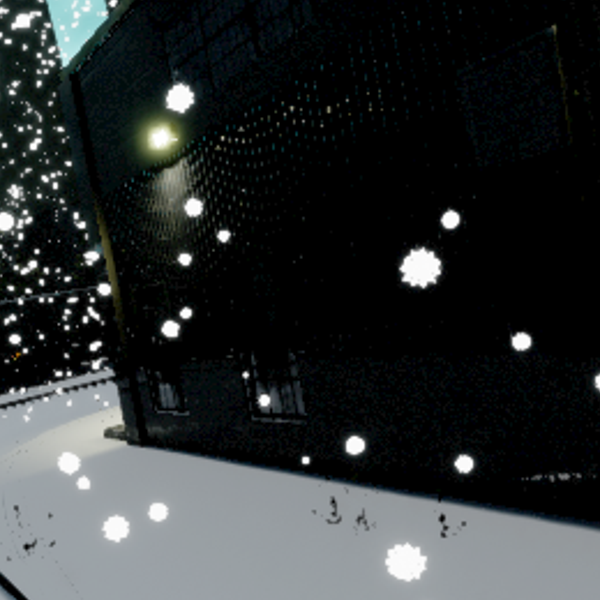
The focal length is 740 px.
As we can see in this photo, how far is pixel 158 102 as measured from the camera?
12445mm

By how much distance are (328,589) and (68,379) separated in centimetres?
3554

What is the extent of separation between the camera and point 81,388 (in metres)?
34.2

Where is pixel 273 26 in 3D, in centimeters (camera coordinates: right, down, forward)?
(-44, -353, 1009)

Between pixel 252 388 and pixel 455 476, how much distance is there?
4.09 meters

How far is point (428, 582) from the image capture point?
6344 mm

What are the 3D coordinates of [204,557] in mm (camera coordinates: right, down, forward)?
(-1036, 2752, 7617)

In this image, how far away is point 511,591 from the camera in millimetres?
5996

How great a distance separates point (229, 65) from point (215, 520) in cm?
642

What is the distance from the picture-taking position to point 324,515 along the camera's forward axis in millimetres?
8535

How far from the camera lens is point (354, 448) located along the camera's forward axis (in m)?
7.08

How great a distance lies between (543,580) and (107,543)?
4.90 metres

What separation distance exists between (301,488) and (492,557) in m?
3.59

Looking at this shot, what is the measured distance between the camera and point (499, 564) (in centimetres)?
656

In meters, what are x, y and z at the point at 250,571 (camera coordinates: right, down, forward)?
(-0.51, 2.66, 7.05)

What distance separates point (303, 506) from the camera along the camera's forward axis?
902 centimetres

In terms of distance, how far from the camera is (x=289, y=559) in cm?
727
